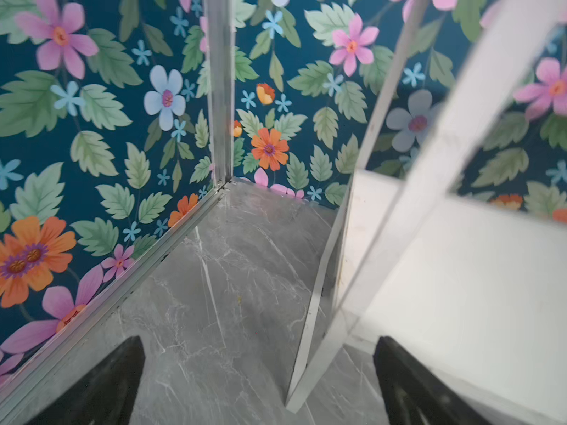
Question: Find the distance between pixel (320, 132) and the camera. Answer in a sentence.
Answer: Seen from the camera, pixel (320, 132) lies at a depth of 18.2 inches.

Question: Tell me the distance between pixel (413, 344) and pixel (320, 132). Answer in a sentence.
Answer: Pixel (413, 344) and pixel (320, 132) sit about 15.1 inches from each other.

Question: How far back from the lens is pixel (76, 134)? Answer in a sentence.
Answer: In camera coordinates, pixel (76, 134) has a depth of 10.1 inches.

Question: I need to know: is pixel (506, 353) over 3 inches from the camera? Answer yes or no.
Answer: yes

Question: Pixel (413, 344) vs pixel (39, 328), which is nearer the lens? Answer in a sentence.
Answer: Out of pixel (413, 344) and pixel (39, 328), closest to the camera is pixel (413, 344).

